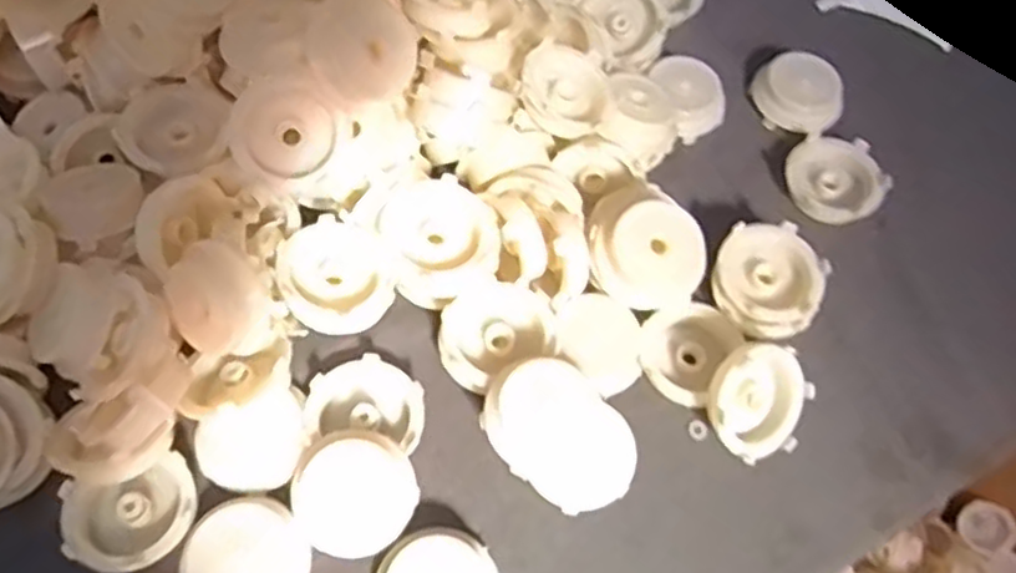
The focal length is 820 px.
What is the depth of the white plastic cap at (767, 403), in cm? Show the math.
Edge pixels: (711, 427), (804, 373)
Real size ≈ 5.1 cm
Size in the image = √((804 - 711)² + (427 - 373)²) = 108 px
Distance from the camera = focal length × real size / size in the image = 820 × 5.1 / 108 = 38.7 cm
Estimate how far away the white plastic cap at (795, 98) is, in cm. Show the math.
Edge pixels: (748, 92), (843, 92)
Real size ≈ 5.7 cm
Size in the image = 843 - 748 = 95 px
Distance from the camera = focal length × real size / size in the image = 820 × 5.7 / 95 = 49.2 cm
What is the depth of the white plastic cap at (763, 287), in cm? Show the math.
Edge pixels: (711, 273), (830, 272)
Real size ≈ 6.2 cm
Size in the image = √((830 - 711)² + (273 - 272)²) = 119 px
Distance from the camera = focal length × real size / size in the image = 820 × 6.2 / 119 = 42.7 cm
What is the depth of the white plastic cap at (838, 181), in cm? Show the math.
Edge pixels: (785, 180), (891, 180)
Real size ≈ 6.1 cm
Size in the image = 891 - 785 = 106 px
Distance from the camera = focal length × real size / size in the image = 820 × 6.1 / 106 = 47.2 cm
